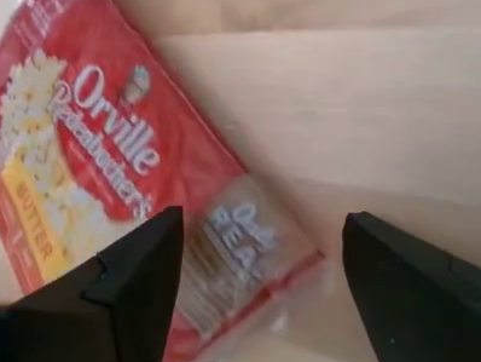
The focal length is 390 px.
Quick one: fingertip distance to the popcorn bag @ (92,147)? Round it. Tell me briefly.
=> Estimated at 7 centimetres.
